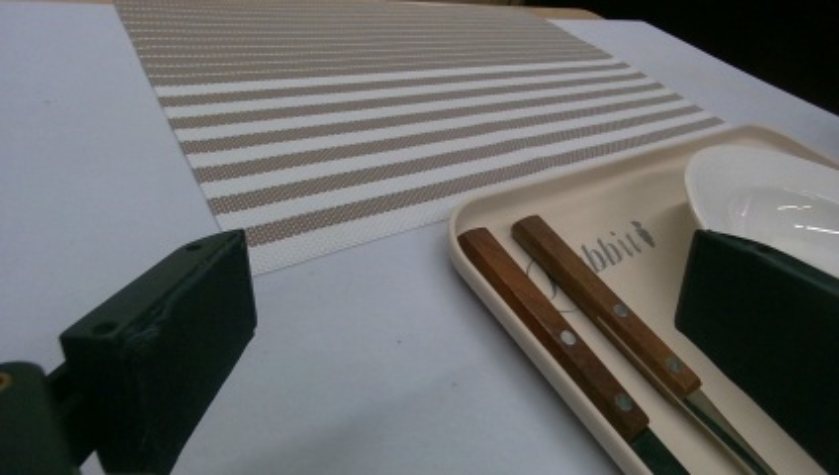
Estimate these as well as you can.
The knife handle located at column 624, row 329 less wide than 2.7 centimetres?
Yes
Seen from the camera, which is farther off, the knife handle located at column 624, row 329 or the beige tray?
The beige tray
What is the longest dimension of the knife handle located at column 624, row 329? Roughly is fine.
~9 centimetres
